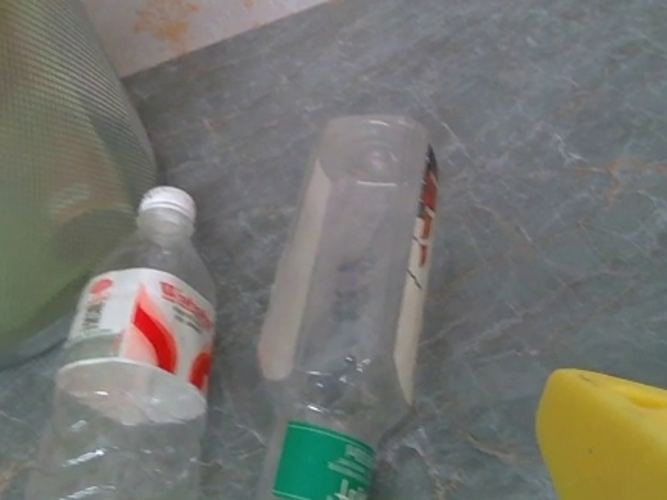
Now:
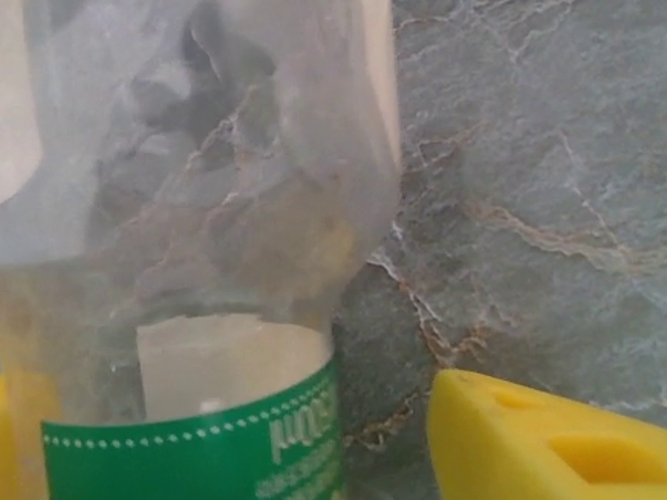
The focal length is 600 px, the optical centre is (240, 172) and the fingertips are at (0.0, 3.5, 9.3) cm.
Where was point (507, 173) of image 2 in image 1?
[469, 419]
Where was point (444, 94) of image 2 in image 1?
[446, 386]
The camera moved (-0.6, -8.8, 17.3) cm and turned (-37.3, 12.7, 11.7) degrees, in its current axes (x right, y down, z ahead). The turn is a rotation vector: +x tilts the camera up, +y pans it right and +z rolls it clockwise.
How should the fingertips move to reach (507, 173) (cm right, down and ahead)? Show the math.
Same point in image 1: (469, 419)
Lens distortion: small
With the camera's turn undone = (469, 419) rotated by (37.3, -12.7, -11.7) degrees = (321, -24)
Parallax in y = -24 - 173 = -197 px
Pixels from centre = -24 - 172 = -196 px
Depth = (focal length * move down - pixels from centre * move ahead) / parallax = (600 * (-8.8) - (-196) * 17.3) / (-197) = (-5280 - (-3390.8)) / (-197) = -1889.2 / (-197) = 9.6 cm
Right of the camera = (x - centre x) * depth / focal length = (507 - 240) * 9.6 / 600 = 4.3 cm
Down from the camera = (y - centre y) * depth / focal length = (173 - 172) * 9.6 / 600 = 0.0 cm
From the fingertips = (right, down, depth) - fingertips = (4.3, 0.0, 9.6) - (0.0, 3.5, 9.3) = (4.3, -3.5, 0.3) cm
Between the fingers? no
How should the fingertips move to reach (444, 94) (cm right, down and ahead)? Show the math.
Same point in image 1: (446, 386)
Lens distortion: small
With the camera's turn undone = (446, 386) rotated by (37.3, -12.7, -11.7) degrees = (300, -50)
Parallax in x = 300 - 444 = -144 px
Pixels from centre = 300 - 240 = 60 px
Depth = (focal length * move right - pixels from centre * move ahead) / parallax = (600 * (-0.6) - 60 * 17.3) / (-144) = (-360 - 1038) / (-144) = -1398 / (-144) = 9.7 cm
Right of the camera = (x - centre x) * depth / focal length = (444 - 240) * 9.7 / 600 = 3.3 cm
Down from the camera = (y - centre y) * depth / focal length = (94 - 172) * 9.7 / 600 = -1.3 cm
From the fingertips = (right, down, depth) - fingertips = (3.3, -1.3, 9.7) - (0.0, 3.5, 9.3) = (3.3, -4.8, 0.4) cm
Between the fingers? no
